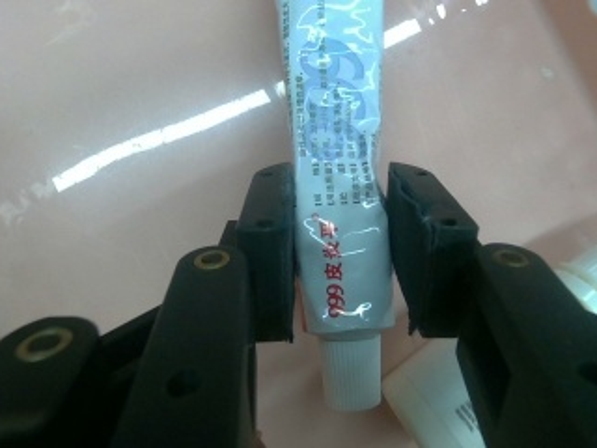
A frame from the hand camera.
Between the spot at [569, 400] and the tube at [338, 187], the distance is sixty-one millimetres.
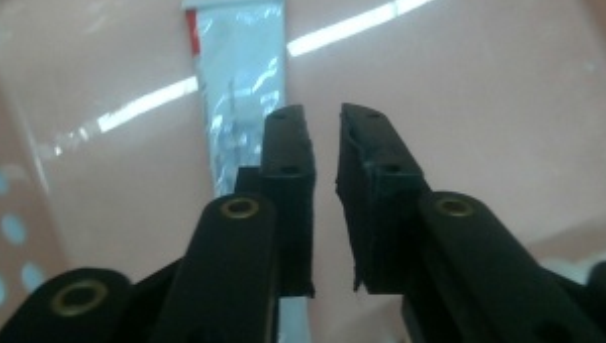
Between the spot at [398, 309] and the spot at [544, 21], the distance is one hundred ten millimetres.
